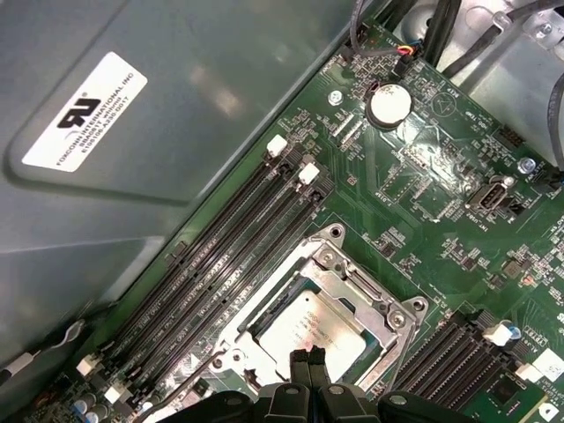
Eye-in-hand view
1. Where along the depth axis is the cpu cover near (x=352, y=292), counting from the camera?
0.173 m
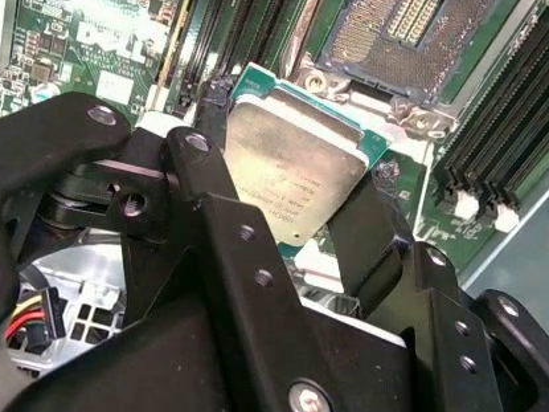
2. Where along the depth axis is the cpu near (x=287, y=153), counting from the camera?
0.147 m
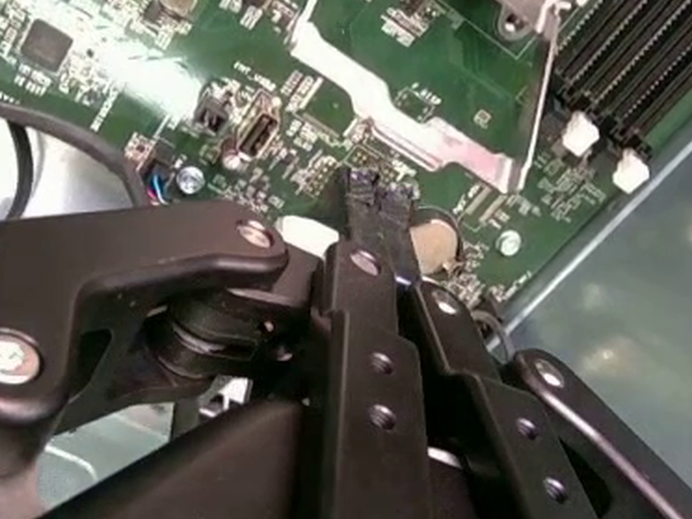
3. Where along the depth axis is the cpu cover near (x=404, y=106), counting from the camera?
0.209 m
